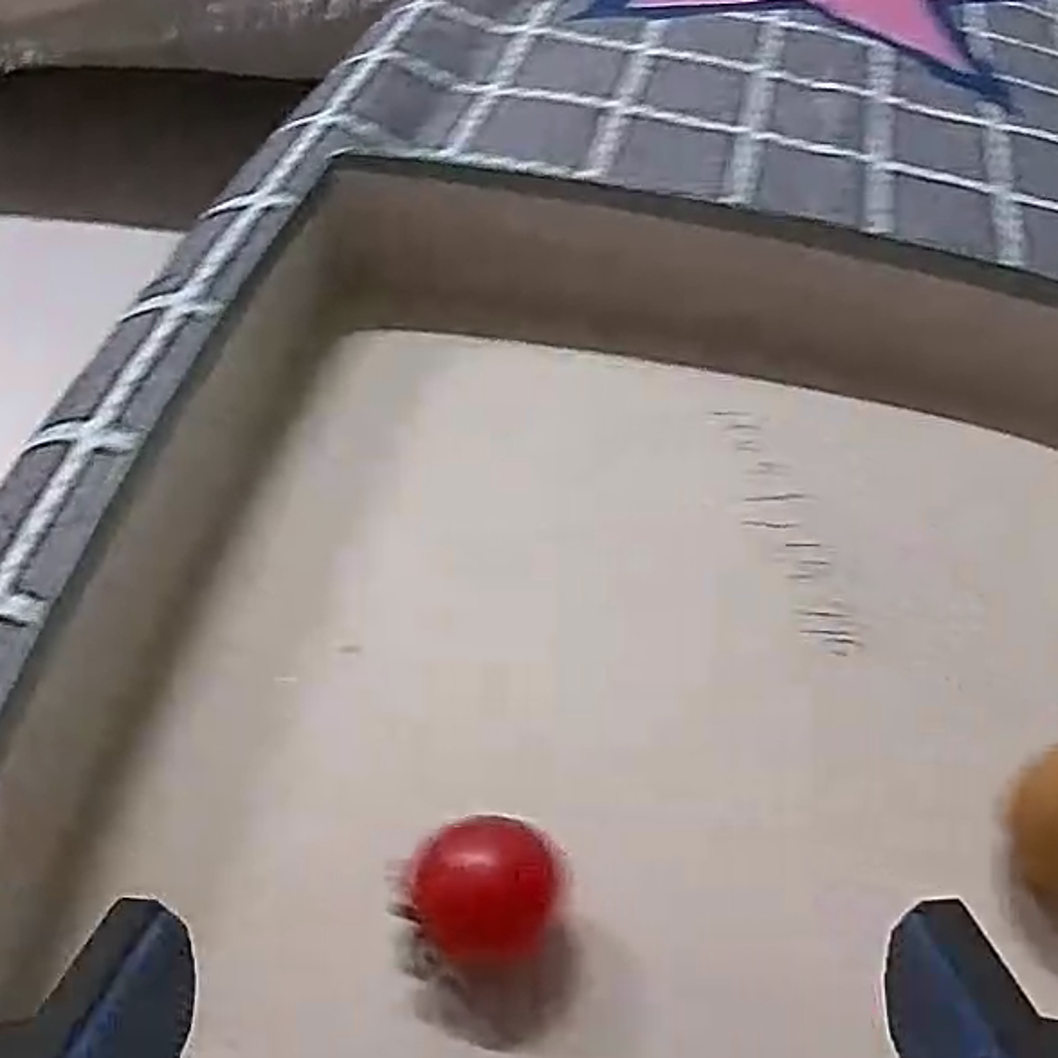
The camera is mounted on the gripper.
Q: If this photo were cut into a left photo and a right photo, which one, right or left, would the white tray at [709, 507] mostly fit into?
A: right
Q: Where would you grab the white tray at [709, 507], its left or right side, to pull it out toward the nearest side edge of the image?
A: right
